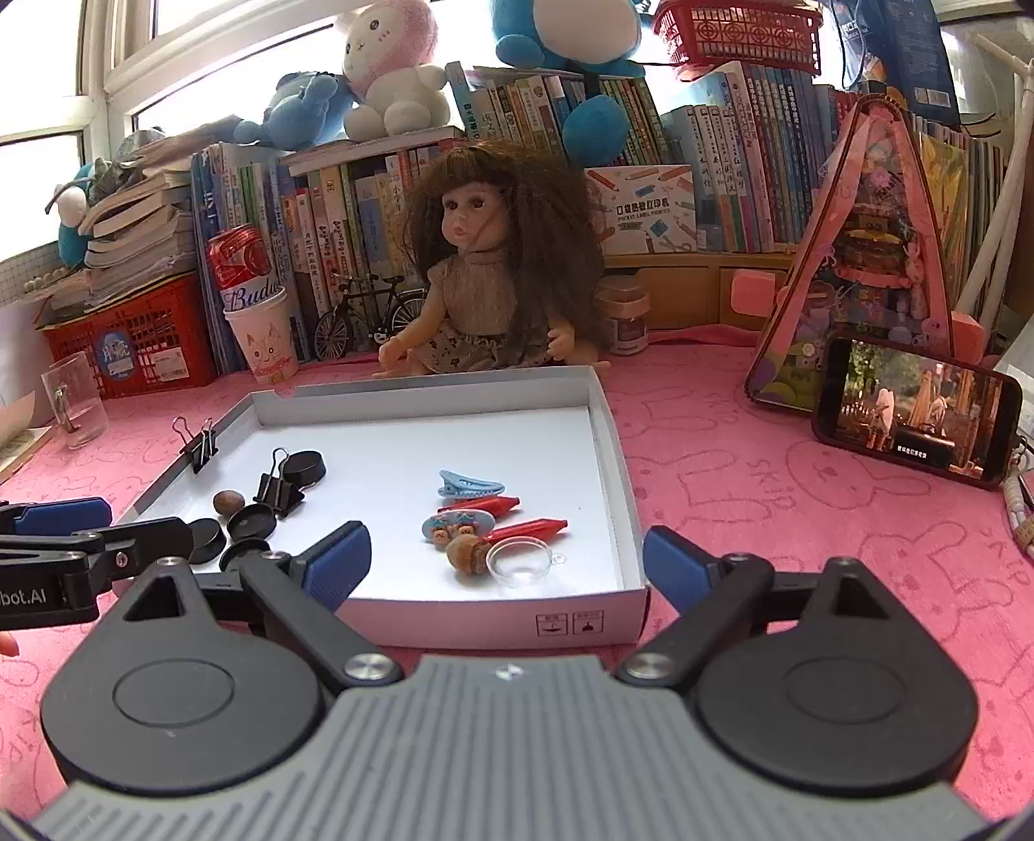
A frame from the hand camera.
If the phone gets picked up only if it is not closer to the camera than the doll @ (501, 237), does the phone get picked up? Return JSON.

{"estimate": "no"}

Wiping the photo from its left edge toward its right edge, which gets reached sooner, the black binder clip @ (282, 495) or the brown nut @ (468, 553)? Return JSON.

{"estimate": "the black binder clip"}

Which of the doll or the brown nut @ (468, 553) would a ball rolled straight from the camera at constant speed take longer to hit, if aimed at each in turn? Return JSON.

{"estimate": "the doll"}

Putting the black binder clip into the spot the phone currently occupies means moving it which way in the image, right or left? Return JSON.

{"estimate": "right"}

If the brown nut @ (468, 553) were moved to the other side of the phone, which way would it travel in the picture, left or right? Return JSON.

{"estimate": "right"}

